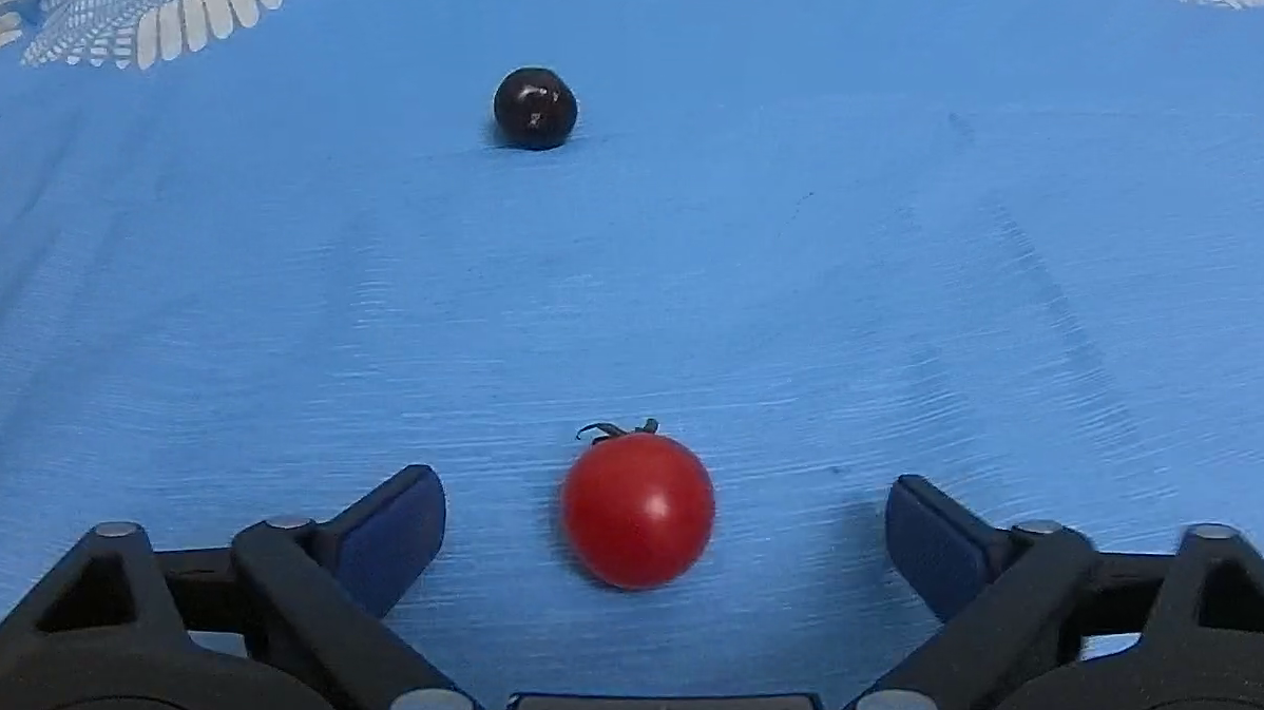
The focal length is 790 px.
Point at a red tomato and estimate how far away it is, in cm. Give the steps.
Position in the image: (639, 513)
Edge pixels: (631, 430), (642, 590)
Size in the image = sqrt((642 - 631)^2 + (590 - 430)^2) = 160 px
Actual size ≈ 3.1 cm
Distance from the camera = focal length * actual size / size in the image = 790 * 3.1 / 160 = 15.3 cm
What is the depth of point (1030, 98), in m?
0.271
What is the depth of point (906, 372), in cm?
18.6
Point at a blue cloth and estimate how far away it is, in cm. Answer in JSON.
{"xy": [991, 275], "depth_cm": 20.8}
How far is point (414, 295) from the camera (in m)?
0.207
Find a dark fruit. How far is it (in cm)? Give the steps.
Position in the image: (534, 109)
Edge pixels: (493, 108), (577, 108)
Size in the image = 577 - 493 = 84 px
Actual size ≈ 2.7 cm
Distance from the camera = focal length * actual size / size in the image = 790 * 2.7 / 84 = 25.4 cm
